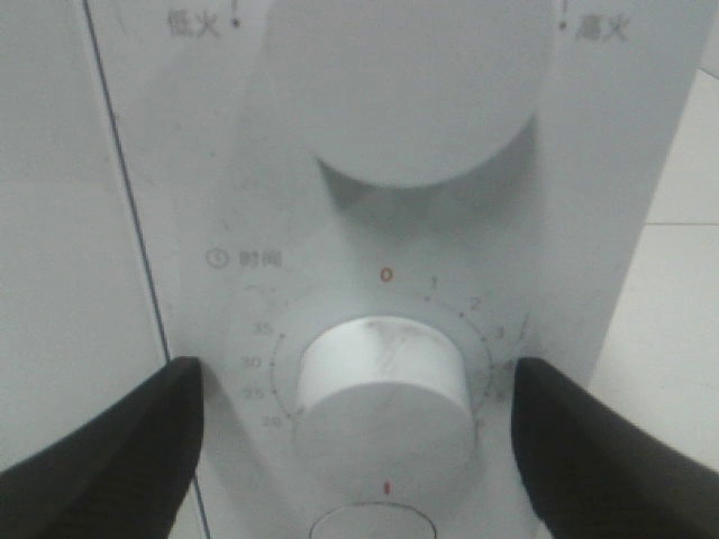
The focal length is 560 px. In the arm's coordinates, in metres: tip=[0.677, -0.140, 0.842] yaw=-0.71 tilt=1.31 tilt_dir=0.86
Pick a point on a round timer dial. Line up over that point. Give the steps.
Round timer dial: pixel (382, 387)
Spot straight below the gripper: (360, 393)
Error right in the picture ≈ 0.003 m
Error up in the picture ≈ -0.010 m
Picture right, in the arm's axes = (cos(yaw), sin(yaw)) = (cos(-0.71), sin(-0.71)) = (0.758, -0.652)
Picture up, in the arm's axes = (-sin(yaw), cos(yaw)) = (0.652, 0.758)
Move = error right × picture right + error up × picture up = 0.003 × (0.758, -0.652) + (-0.010) × (0.652, 0.758) = (-0.004, -0.010) m
Goal = tip + move = (0.677, -0.140) + (-0.004, -0.010) = (0.673, -0.150) m
Distance to move = √((-0.004)² + (-0.010)²) = 0.011 m
Lined up before the move (within 0.02 m)? 0.011 < 0.02, so yes
